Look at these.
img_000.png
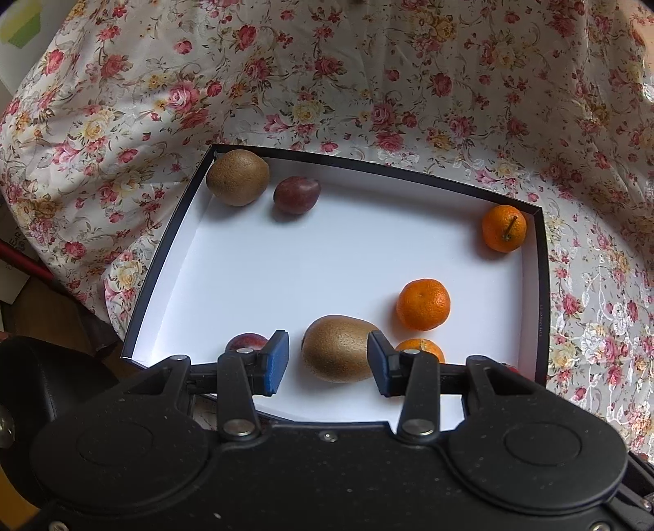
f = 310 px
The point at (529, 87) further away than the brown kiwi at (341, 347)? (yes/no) Yes
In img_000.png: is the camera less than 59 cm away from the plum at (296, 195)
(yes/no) Yes
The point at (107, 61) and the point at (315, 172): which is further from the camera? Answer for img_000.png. The point at (315, 172)
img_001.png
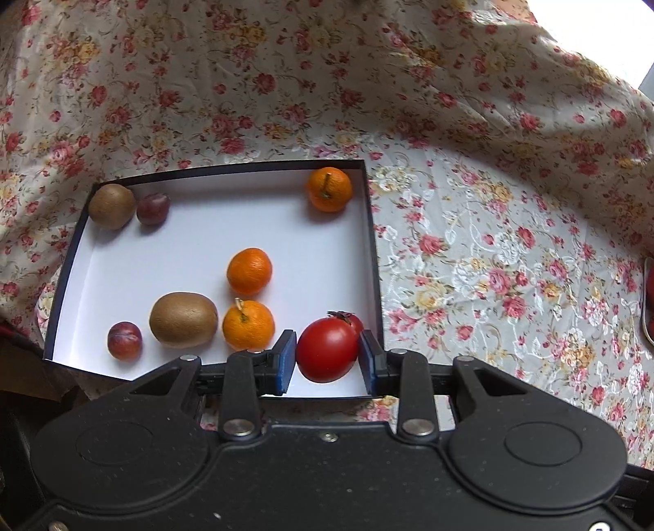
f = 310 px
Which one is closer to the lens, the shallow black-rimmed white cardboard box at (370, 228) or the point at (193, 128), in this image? The shallow black-rimmed white cardboard box at (370, 228)
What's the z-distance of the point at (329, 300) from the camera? 26.3 cm
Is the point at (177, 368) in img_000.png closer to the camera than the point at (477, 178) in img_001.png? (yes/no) Yes
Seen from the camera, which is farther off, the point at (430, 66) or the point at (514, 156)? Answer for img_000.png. The point at (514, 156)
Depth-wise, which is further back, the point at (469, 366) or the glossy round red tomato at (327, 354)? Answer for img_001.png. The glossy round red tomato at (327, 354)
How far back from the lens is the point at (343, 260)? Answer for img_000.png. 25.7 cm
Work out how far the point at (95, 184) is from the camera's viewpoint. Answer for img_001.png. 27.3 cm
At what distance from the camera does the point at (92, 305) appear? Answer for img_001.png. 25.5 cm
